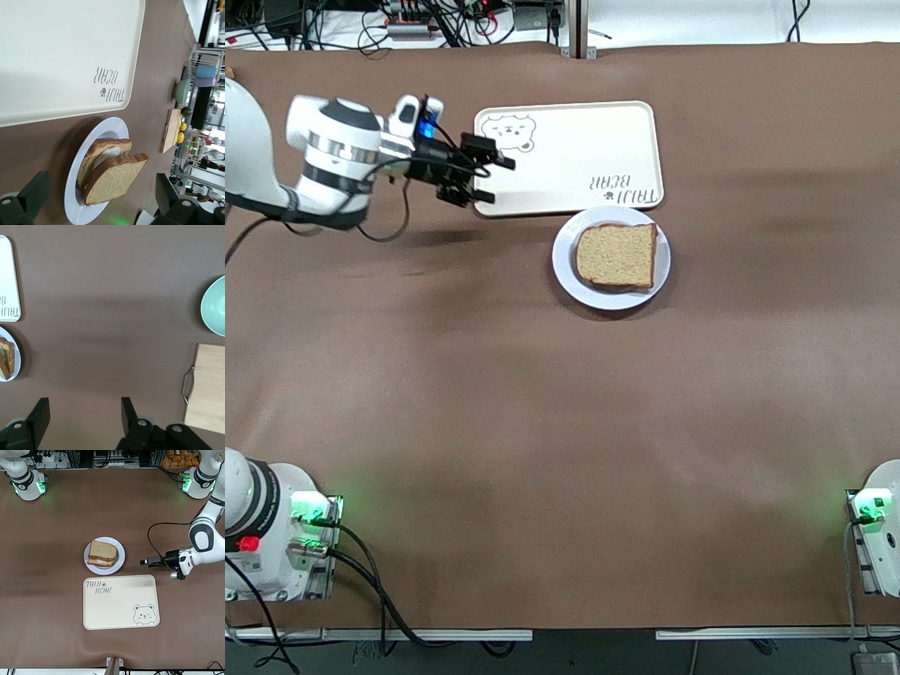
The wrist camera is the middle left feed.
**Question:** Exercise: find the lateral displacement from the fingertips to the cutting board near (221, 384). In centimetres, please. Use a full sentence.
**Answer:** Taken left-right from the claw, the cutting board near (221, 384) is located 31.9 centimetres to the right.

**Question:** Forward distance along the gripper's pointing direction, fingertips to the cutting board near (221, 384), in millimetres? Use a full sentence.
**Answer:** In the gripper's forward direction, the gap from the tips to the cutting board near (221, 384) measures 268 millimetres.

